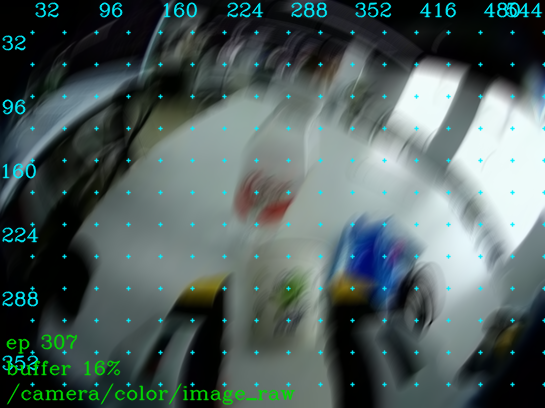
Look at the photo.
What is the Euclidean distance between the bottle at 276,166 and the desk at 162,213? roughly 16.8 cm
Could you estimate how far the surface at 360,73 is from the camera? roughly 424.8 cm
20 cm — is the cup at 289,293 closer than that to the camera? yes
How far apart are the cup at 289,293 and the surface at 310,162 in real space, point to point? roughly 10.1 cm
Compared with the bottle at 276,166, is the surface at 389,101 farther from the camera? yes
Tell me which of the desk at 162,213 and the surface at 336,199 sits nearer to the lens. the desk at 162,213
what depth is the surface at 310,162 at roughly 13.1 cm
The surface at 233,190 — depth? roughly 26.5 cm
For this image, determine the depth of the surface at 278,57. roughly 241.6 cm
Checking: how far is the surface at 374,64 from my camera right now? roughly 422.5 cm
